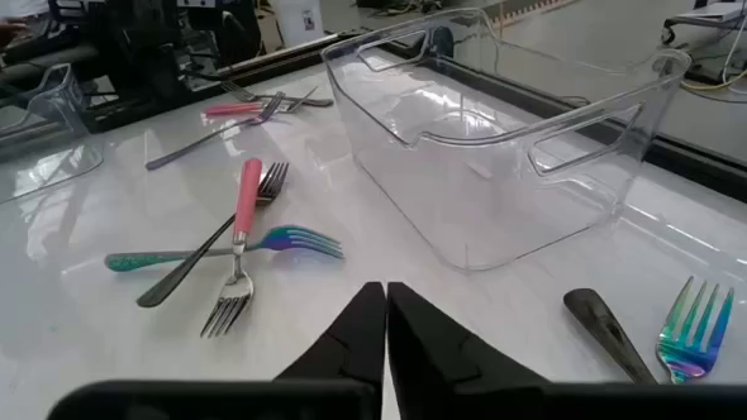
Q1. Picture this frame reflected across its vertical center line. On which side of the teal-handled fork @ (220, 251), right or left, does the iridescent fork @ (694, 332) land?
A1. left

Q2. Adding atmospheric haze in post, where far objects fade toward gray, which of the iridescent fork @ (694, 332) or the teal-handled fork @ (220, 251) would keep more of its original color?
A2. the iridescent fork

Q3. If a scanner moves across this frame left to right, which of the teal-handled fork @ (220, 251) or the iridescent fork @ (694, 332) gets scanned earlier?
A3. the teal-handled fork

